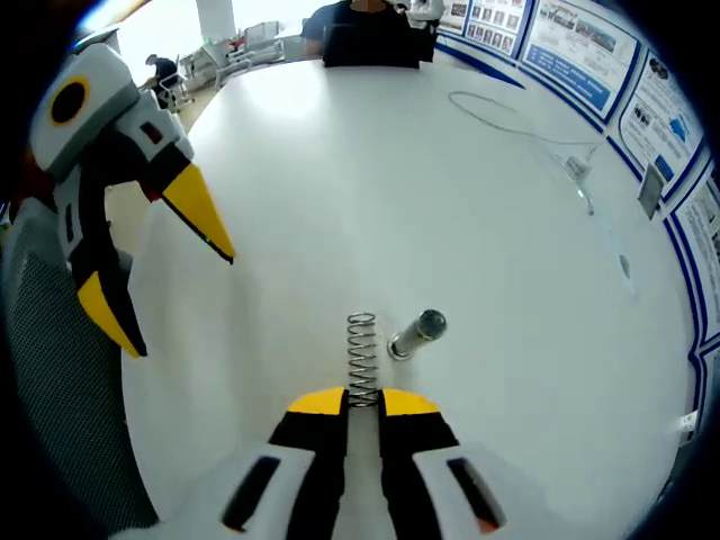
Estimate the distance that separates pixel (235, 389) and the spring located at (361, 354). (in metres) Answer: 0.079m
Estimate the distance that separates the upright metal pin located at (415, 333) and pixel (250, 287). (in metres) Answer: 0.110m
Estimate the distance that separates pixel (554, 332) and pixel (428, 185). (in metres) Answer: 0.164m
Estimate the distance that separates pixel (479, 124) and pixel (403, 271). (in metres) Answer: 0.290m
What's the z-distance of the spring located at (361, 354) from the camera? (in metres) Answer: 0.129m
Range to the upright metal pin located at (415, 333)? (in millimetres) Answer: 86mm
